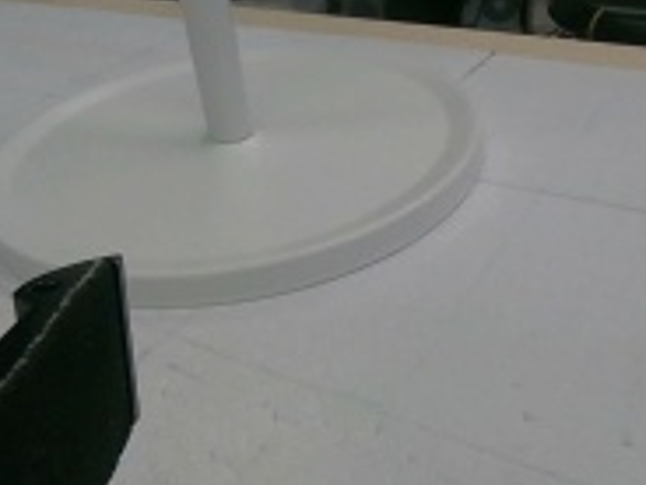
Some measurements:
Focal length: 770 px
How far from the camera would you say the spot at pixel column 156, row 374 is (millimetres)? 215
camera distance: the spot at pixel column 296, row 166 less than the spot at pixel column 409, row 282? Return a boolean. False
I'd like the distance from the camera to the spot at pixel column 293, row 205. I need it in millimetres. 264
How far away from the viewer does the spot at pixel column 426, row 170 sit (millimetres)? 275
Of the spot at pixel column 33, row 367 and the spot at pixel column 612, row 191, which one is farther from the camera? spot at pixel column 612, row 191
